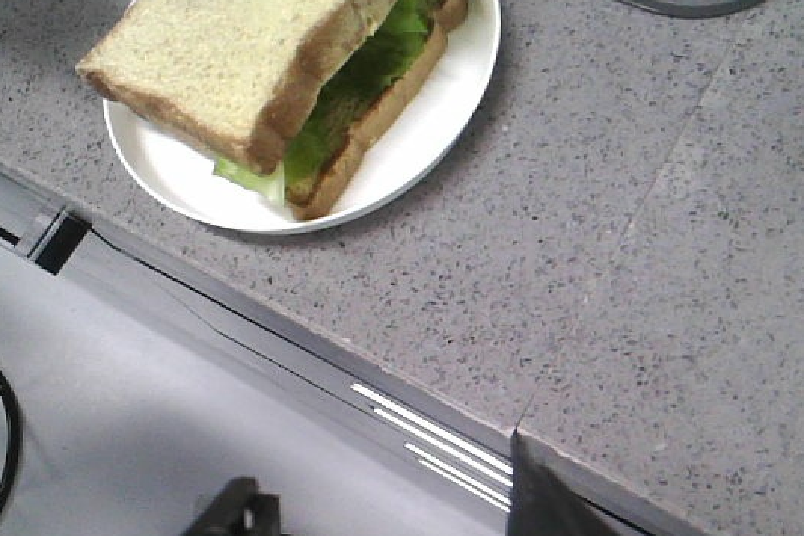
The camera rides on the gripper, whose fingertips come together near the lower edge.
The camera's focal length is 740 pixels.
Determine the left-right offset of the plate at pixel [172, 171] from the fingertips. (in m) left 0.096
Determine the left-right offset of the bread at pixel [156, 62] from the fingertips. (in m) left 0.091
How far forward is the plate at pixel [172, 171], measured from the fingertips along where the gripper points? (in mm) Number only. 240
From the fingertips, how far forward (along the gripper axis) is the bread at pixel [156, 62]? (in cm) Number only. 21.6
